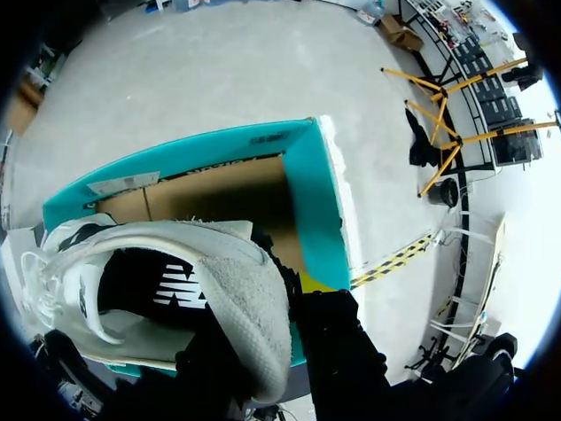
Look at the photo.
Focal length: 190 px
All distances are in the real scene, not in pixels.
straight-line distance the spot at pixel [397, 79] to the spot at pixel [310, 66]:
107 cm.
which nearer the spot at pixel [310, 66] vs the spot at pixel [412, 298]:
The spot at pixel [310, 66].
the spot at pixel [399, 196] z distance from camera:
133 cm.
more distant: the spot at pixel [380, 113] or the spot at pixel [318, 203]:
The spot at pixel [380, 113].
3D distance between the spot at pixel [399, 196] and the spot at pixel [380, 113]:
73 cm.
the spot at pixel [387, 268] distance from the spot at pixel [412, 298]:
67 cm.
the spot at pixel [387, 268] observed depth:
133 cm.
